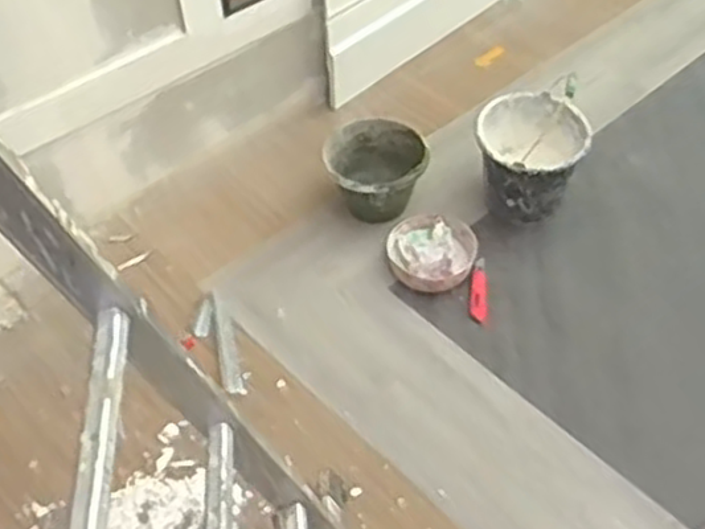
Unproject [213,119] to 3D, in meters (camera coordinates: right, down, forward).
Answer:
(-0.316, -0.333, 2.050)

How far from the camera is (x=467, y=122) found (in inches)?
82.54

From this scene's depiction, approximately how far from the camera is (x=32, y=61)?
1.704 m

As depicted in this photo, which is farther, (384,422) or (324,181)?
(324,181)

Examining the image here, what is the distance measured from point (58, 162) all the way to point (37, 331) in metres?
0.354

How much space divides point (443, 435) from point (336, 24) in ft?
3.966

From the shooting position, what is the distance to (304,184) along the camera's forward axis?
205.6 centimetres

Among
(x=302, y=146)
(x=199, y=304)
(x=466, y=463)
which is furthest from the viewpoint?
(x=302, y=146)

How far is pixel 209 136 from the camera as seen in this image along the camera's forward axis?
2061mm

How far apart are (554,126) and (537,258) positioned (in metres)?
0.313

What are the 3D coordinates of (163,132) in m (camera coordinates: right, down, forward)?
(-0.417, -0.292, 1.994)

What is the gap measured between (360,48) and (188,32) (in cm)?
63.6

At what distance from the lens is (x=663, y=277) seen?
1.958 m

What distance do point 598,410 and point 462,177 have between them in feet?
2.123

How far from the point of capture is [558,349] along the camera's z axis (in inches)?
73.83

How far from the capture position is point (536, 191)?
1970mm

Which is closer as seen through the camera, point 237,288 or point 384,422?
point 384,422

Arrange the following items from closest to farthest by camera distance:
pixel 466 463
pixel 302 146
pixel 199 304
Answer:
1. pixel 466 463
2. pixel 199 304
3. pixel 302 146

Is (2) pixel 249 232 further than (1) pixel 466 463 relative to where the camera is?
Yes

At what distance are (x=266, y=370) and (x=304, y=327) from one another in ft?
0.450

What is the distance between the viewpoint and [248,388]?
1.756m

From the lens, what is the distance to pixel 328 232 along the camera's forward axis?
1956mm

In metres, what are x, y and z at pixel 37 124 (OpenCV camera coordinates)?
(-0.616, -0.275, 1.792)
